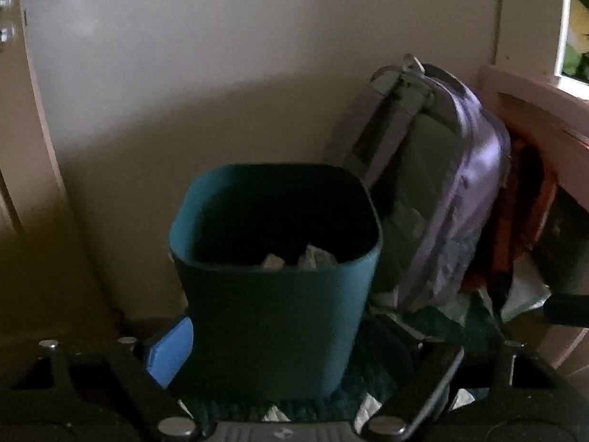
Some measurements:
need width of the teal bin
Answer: 196 millimetres
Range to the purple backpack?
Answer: 478 millimetres
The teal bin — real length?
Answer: 348 millimetres
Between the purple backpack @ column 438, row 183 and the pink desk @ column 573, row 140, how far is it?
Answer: 302 millimetres
